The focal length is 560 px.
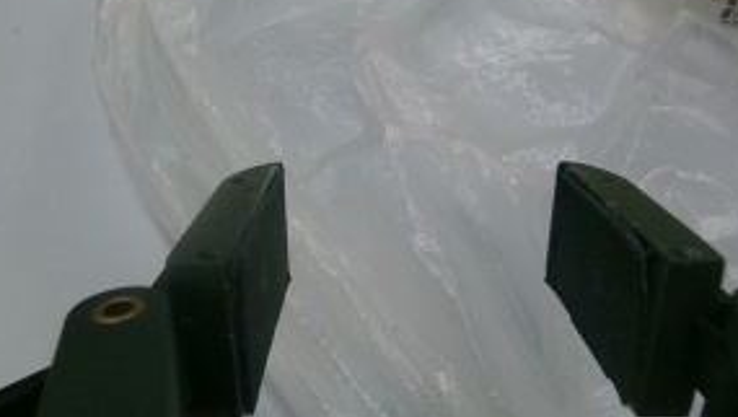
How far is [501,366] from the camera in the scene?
147mm

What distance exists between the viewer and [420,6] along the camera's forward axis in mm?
210

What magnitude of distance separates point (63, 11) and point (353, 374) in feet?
0.700

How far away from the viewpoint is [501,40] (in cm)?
19.5

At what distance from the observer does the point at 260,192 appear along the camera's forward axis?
0.303 feet

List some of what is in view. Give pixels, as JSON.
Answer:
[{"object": "crumpled clear plastic bag", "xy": [462, 112]}]

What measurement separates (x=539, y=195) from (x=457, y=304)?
0.041 meters

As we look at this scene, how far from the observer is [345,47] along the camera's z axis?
0.689 feet

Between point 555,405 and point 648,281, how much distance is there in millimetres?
77

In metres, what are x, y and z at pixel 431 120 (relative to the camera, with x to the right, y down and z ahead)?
(0.021, -0.030, 0.187)

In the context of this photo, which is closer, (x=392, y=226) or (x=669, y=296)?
(x=669, y=296)

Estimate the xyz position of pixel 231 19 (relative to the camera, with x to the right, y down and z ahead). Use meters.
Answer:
(-0.056, -0.078, 0.230)

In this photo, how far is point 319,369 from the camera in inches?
6.21

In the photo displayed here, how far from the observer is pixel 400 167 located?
18.1 cm

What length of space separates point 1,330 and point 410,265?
13.4 centimetres

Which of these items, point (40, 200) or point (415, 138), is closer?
point (415, 138)

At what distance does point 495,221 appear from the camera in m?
0.166

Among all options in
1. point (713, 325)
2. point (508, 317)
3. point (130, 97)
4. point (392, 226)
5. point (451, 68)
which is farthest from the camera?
point (130, 97)
